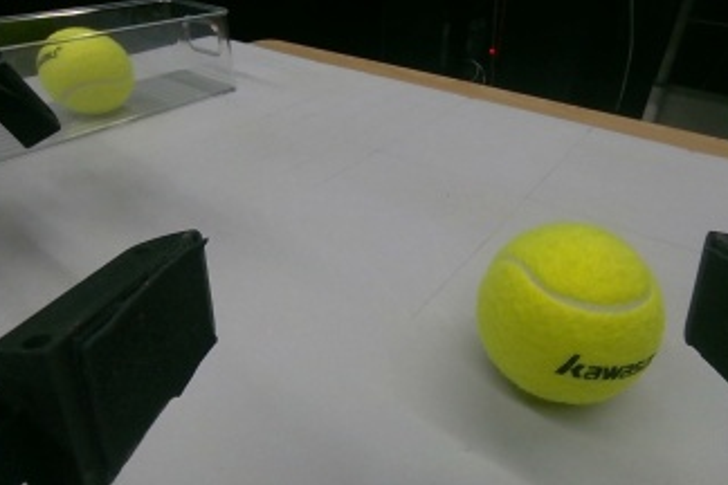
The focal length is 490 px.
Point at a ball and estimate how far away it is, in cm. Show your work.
Position in the image: (571, 310)
Edges: (477, 313), (663, 313)
Size in pixels = 663 - 477 = 186 px
Physical size ≈ 6.1 cm
Depth = focal length × physical size / size in pixels = 490 × 6.1 / 186 = 16.1 cm
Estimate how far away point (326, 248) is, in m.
0.267
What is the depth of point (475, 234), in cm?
28.1
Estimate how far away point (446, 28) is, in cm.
170.5
